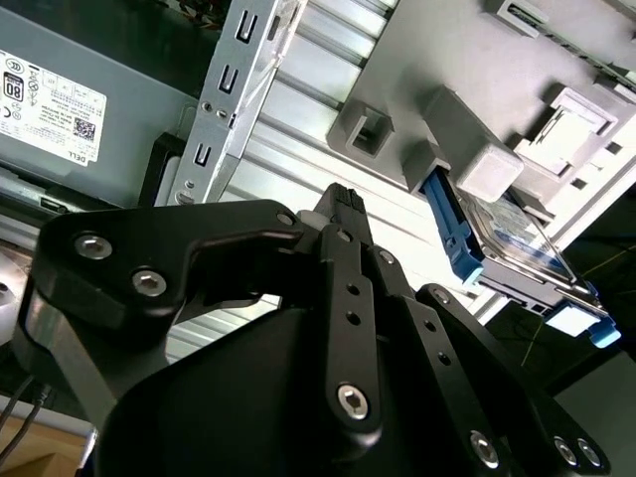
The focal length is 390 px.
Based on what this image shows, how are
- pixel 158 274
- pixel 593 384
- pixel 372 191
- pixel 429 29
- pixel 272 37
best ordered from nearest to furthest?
pixel 158 274 → pixel 272 37 → pixel 429 29 → pixel 372 191 → pixel 593 384

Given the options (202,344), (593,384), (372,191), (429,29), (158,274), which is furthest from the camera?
(593,384)

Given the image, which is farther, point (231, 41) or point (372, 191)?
point (372, 191)

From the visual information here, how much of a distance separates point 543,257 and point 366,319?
9.04 inches

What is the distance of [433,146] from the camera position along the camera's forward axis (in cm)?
33.4

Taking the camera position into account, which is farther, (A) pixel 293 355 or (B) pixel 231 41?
(B) pixel 231 41

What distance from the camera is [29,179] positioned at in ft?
0.679

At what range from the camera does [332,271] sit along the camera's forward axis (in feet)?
0.321

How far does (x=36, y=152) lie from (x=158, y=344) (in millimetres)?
186

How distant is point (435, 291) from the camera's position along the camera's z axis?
123mm

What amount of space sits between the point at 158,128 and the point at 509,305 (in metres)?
1.608

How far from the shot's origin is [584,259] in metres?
1.392

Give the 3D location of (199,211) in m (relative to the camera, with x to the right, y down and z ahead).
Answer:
(-0.030, -0.006, 0.099)

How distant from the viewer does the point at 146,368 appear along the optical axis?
0.069m

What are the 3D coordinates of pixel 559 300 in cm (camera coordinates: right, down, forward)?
(15.4, 4.0, 24.7)

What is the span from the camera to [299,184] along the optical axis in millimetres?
384

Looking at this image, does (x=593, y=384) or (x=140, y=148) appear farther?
(x=593, y=384)

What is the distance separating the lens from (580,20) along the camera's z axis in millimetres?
288

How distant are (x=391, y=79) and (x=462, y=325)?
0.263 m

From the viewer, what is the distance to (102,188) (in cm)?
21.2

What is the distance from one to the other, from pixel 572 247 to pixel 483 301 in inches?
45.32

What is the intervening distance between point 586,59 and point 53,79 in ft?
1.142

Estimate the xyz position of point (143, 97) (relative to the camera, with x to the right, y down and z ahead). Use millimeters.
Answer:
(-82, -66, 185)
